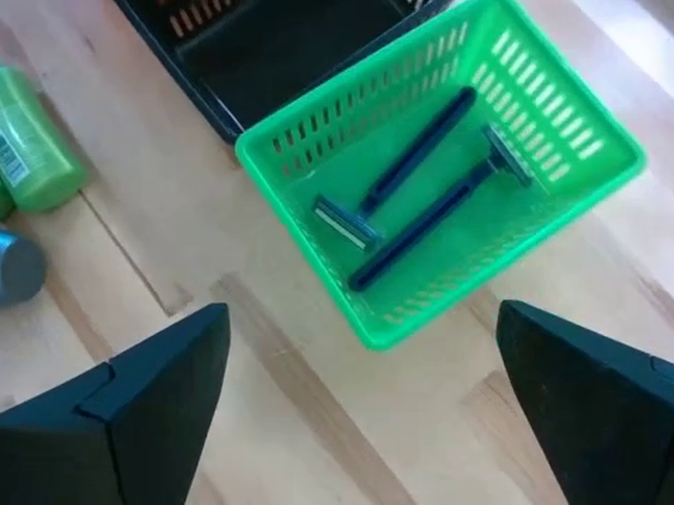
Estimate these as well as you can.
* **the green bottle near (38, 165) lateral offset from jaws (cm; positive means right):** -16.1
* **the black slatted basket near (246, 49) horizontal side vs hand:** left
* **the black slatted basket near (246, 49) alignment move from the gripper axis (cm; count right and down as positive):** -6.2, -7.4
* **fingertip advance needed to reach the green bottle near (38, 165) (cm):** 13.7
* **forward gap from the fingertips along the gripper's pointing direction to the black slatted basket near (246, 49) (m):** 0.202
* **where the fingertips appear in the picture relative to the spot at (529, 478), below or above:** above
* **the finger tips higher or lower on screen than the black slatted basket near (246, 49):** lower
